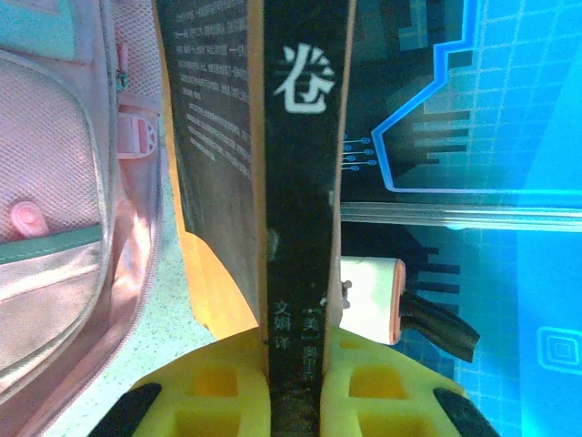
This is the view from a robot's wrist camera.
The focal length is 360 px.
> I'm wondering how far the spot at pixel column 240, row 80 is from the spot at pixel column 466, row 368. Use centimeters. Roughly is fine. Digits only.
77
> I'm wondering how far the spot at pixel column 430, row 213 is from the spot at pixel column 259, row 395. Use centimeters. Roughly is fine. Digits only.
82
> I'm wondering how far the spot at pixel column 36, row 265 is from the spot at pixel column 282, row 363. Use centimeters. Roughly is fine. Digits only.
19
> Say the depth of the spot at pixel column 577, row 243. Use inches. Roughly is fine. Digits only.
28
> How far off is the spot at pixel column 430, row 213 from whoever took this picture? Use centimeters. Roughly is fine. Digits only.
81
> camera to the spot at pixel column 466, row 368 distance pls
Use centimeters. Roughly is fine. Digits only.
68
